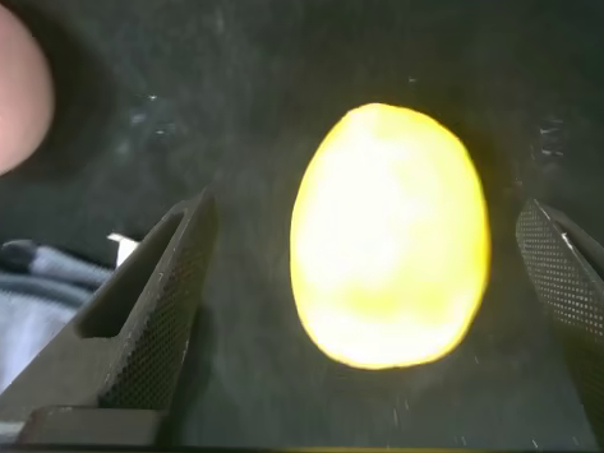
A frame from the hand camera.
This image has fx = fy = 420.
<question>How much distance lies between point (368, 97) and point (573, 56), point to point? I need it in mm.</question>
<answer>67mm</answer>
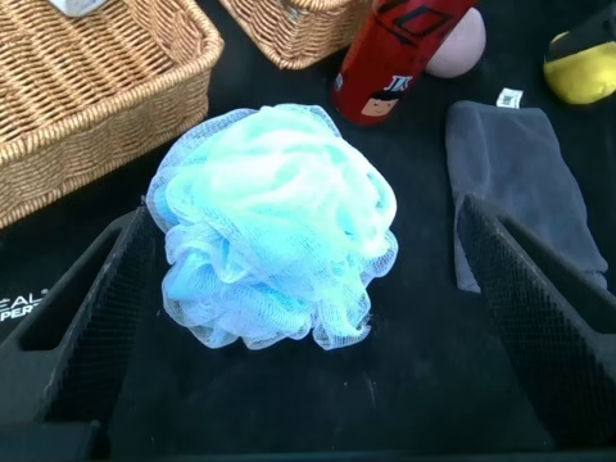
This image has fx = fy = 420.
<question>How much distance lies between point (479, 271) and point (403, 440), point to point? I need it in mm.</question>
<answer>196mm</answer>
